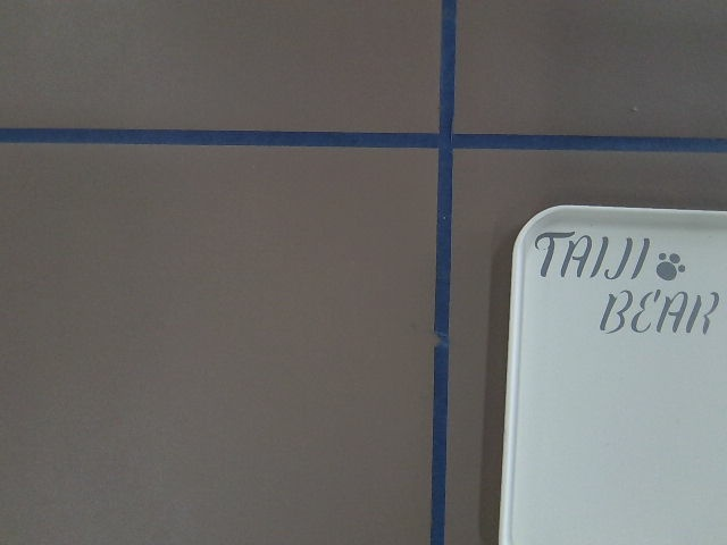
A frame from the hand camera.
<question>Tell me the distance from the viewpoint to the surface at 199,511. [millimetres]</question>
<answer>376 millimeters</answer>
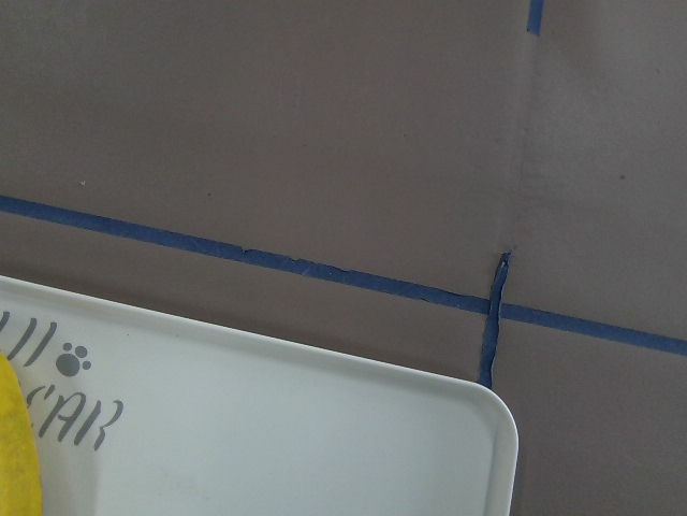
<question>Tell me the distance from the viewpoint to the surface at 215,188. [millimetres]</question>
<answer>325 millimeters</answer>
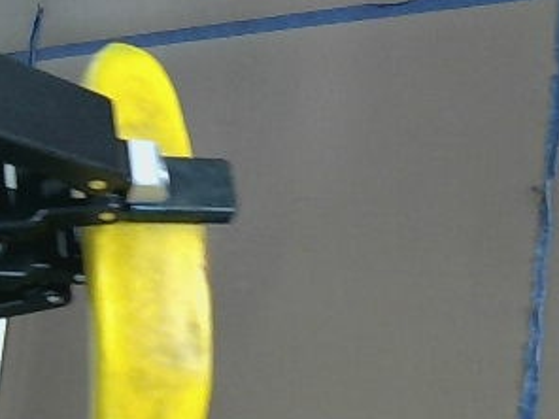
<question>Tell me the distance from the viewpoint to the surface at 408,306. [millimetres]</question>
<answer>495 millimeters</answer>
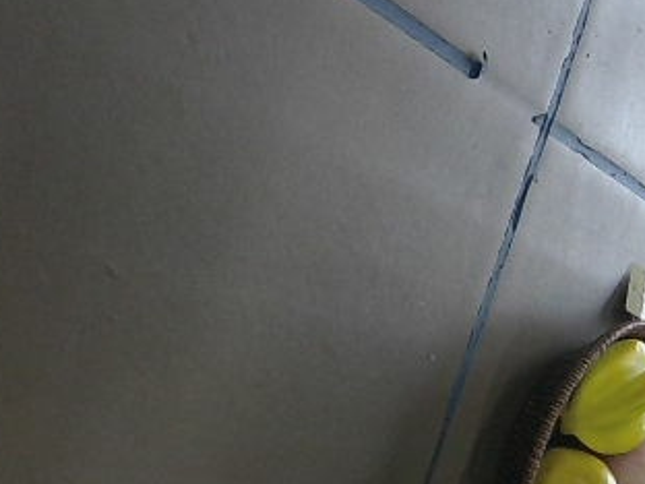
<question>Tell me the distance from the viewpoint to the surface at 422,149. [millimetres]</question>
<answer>532 millimeters</answer>
